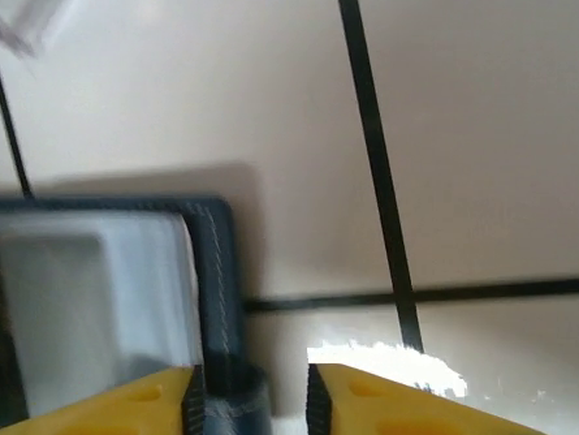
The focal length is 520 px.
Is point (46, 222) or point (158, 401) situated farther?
point (46, 222)

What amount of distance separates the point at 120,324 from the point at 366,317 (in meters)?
0.059

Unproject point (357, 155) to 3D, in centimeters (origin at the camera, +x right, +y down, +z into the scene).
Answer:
(1.4, -1.3, 10.8)

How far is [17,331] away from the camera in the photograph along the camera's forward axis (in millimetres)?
134

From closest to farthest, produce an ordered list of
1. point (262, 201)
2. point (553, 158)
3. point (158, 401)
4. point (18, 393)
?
1. point (158, 401)
2. point (553, 158)
3. point (262, 201)
4. point (18, 393)

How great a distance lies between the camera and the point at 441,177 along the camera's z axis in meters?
0.104

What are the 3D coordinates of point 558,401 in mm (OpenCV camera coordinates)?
(52, 36, 106)

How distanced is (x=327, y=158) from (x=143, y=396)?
6.0cm

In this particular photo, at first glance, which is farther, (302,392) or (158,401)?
(302,392)

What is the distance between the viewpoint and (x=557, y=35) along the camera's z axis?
0.302 feet

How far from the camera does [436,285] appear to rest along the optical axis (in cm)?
10.9

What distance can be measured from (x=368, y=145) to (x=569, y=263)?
4.3 centimetres

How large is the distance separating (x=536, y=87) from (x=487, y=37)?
0.50 inches

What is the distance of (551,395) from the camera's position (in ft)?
0.348

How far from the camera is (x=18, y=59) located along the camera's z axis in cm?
13.2

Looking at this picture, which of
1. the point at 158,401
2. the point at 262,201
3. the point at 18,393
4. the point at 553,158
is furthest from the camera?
the point at 18,393

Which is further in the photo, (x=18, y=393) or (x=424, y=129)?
(x=18, y=393)

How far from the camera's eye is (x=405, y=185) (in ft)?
0.349

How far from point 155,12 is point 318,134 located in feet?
0.158

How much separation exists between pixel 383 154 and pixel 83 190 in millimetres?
80

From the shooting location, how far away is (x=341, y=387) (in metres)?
0.081

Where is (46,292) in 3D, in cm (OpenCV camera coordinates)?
(-6.4, 2.0, 13.0)

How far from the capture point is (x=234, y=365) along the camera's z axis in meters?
0.114
